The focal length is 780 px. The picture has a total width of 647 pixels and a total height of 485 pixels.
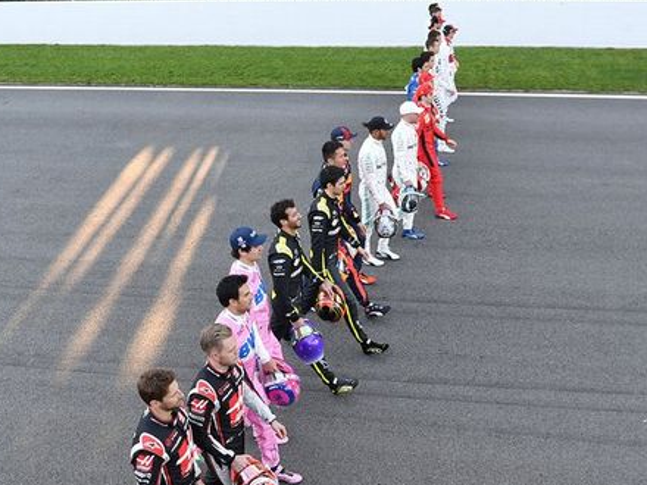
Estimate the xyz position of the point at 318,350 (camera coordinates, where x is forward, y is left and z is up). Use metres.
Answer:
(6.32, 0.04, -0.88)

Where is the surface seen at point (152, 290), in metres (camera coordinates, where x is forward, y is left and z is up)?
(9.11, 1.97, -0.55)

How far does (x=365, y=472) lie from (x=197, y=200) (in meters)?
6.27

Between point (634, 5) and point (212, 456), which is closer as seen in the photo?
point (212, 456)

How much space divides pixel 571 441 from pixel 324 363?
215 cm

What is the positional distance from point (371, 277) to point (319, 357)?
277 cm

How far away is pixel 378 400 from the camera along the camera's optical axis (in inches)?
273

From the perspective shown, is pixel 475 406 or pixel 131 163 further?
pixel 131 163

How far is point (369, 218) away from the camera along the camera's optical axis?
928cm

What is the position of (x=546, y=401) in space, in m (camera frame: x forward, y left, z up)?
(6.78, -1.96, -1.40)

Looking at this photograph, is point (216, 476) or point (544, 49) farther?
point (544, 49)

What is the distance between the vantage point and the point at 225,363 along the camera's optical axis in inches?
196

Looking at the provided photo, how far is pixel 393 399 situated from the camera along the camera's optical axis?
6945mm

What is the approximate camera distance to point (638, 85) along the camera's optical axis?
16130mm

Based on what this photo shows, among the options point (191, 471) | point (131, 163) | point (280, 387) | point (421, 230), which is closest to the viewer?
point (191, 471)

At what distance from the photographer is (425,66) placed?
431 inches

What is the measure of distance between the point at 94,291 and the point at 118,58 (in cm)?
1253

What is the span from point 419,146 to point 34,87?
11713mm

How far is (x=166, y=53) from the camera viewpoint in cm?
2043

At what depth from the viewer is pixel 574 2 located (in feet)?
61.3

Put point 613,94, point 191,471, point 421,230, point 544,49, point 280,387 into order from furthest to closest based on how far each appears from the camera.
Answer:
1. point 544,49
2. point 613,94
3. point 421,230
4. point 280,387
5. point 191,471

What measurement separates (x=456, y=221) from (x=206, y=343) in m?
6.15

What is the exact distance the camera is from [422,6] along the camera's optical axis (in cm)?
1960
